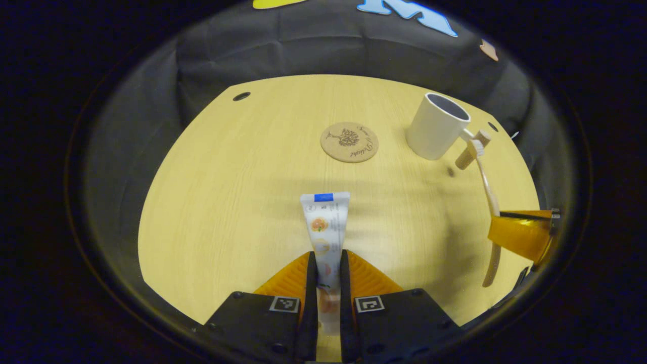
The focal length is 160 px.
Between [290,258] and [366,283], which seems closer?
[366,283]

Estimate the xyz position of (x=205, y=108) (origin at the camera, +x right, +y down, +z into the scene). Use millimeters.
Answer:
(-484, -354, 459)

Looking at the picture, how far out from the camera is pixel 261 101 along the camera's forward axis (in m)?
0.419

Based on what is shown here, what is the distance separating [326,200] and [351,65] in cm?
75.0

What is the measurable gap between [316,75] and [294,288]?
0.738m

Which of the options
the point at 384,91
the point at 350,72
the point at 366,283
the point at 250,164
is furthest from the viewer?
the point at 350,72

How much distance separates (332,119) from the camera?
1.129ft

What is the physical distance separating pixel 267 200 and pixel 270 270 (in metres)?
0.119

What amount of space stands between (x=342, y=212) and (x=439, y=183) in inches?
9.36

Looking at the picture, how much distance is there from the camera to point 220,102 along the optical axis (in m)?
0.466

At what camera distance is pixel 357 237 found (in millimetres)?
206

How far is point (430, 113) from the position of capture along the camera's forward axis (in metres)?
0.198

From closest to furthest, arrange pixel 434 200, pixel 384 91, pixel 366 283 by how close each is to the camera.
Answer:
1. pixel 366 283
2. pixel 434 200
3. pixel 384 91

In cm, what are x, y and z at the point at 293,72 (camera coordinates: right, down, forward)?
(-14.2, -61.1, 58.7)

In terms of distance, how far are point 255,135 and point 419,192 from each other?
0.359 metres

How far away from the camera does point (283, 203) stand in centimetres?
23.7

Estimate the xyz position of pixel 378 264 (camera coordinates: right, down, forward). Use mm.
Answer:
(74, 120, 184)

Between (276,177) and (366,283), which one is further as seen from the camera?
(276,177)

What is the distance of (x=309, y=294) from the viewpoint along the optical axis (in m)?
0.075

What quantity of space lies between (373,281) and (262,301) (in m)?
0.072

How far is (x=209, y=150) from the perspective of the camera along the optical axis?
318 mm

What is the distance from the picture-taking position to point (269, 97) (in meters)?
0.431

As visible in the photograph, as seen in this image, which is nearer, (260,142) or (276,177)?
(276,177)
